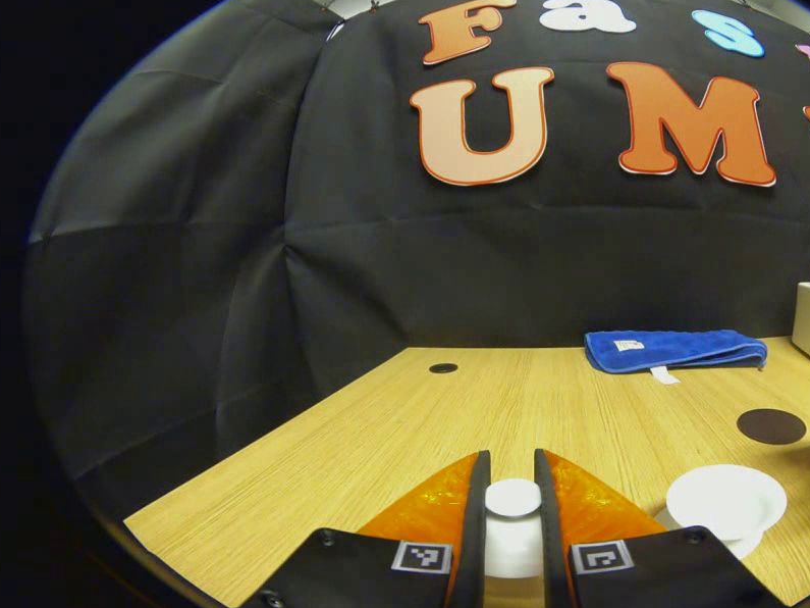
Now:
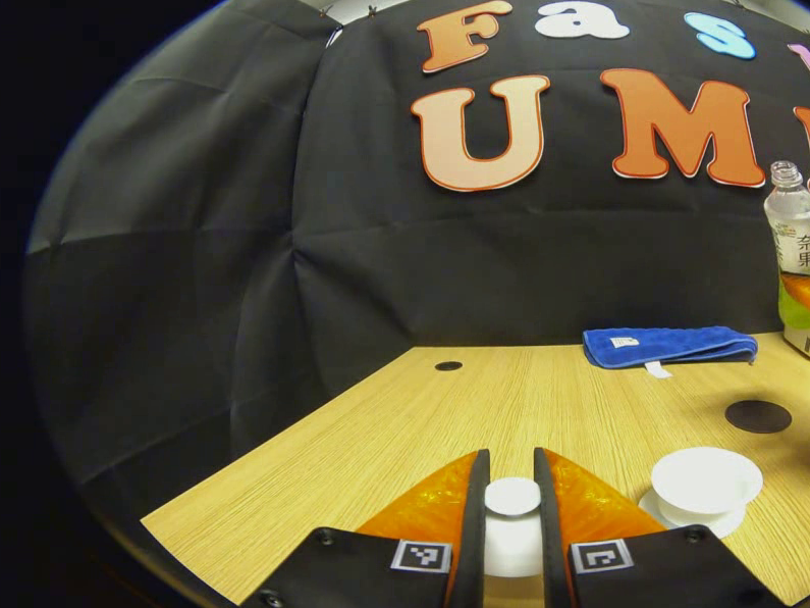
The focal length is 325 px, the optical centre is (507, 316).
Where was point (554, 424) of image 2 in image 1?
[555, 430]
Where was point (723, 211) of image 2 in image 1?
[732, 210]
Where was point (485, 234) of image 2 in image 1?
[484, 230]
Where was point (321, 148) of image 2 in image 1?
[317, 140]
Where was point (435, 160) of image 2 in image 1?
[433, 153]
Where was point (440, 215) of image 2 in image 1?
[438, 210]
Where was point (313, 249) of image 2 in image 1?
[305, 244]
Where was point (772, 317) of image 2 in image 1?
[782, 321]
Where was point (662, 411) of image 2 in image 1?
[670, 419]
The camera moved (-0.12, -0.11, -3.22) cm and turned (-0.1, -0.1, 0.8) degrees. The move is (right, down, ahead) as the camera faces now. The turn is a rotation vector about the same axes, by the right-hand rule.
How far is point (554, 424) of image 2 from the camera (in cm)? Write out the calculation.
In image 1: (555, 430)
Lens distortion: too large to triangulate
Estimated depth ≈ 40.1 cm
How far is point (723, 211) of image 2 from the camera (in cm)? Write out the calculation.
In image 1: (732, 210)
Lens distortion: too large to triangulate
Estimated depth ≈ 55.0 cm
